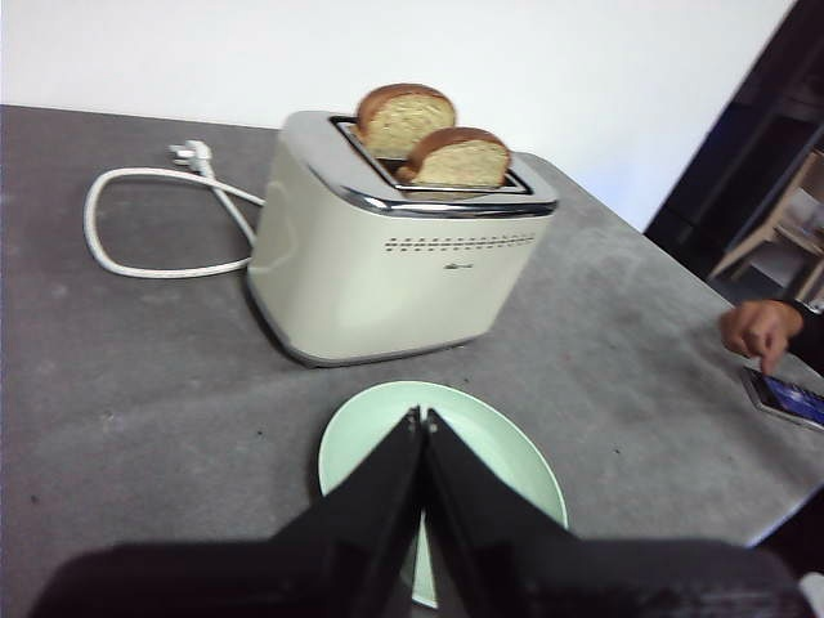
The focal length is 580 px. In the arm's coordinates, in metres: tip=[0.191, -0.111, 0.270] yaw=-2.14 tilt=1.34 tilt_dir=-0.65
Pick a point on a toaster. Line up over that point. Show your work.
Toaster: at (374, 267)
Spot straight below the gripper: below the image
Offset right in the image: about 0.008 m
Offset up in the image: about 0.294 m
Image right, in the arm's axes = (cos(yaw), sin(yaw)) = (cos(-2.14), sin(-2.14)) = (-0.539, -0.842)
Image up, in the arm's axes = (-sin(yaw), cos(yaw)) = (0.842, -0.539)
Move = offset right * image right + offset up * image up = 0.008 * (-0.539, -0.842) + 0.294 * (0.842, -0.539) = (0.243, -0.165) m
Goal = tip + move = (0.191, -0.111) + (0.243, -0.165) = (0.434, -0.276) m
Distance to move = sqrt(0.243^2 + (-0.165)^2) = 0.294 m
Lined up before moving (within 0.02 m)? 0.294 >= 0.02, so no
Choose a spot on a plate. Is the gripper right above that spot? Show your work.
Plate: at (367, 417)
Spot straight below the gripper: below the image
Offset right in the image: about 0.039 m
Offset up in the image: about 0.252 m
Image right, in the arm's axes = (cos(yaw), sin(yaw)) = (cos(-2.14), sin(-2.14)) = (-0.539, -0.842)
Image up, in the arm's axes = (-sin(yaw), cos(yaw)) = (0.842, -0.539)
Move = offset right * image right + offset up * image up = 0.039 * (-0.539, -0.842) + 0.252 * (0.842, -0.539) = (0.191, -0.169) m
Goal = tip + move = (0.191, -0.111) + (0.191, -0.169) = (0.382, -0.280) m
Distance to move = sqrt(0.191^2 + (-0.169)^2) = 0.255 m
Lined up (within 0.02 m)? 0.255 >= 0.02, so no
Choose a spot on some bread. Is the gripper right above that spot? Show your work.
Bread: at (399, 112)
Spot straight below the gripper: below the image
Offset right in the image: about -0.002 m
Offset up in the image: about 0.408 m
Image right, in the arm's axes = (cos(yaw), sin(yaw)) = (cos(-2.14), sin(-2.14)) = (-0.539, -0.842)
Image up, in the arm's axes = (-sin(yaw), cos(yaw)) = (0.842, -0.539)
Move = offset right * image right + offset up * image up = -0.002 * (-0.539, -0.842) + 0.408 * (0.842, -0.539) = (0.345, -0.218) m
Goal = tip + move = (0.191, -0.111) + (0.345, -0.218) = (0.536, -0.329) m
Distance to move = sqrt(0.345^2 + (-0.218)^2) = 0.408 m
Lined up (within 0.02 m)? 0.408 >= 0.02, so no
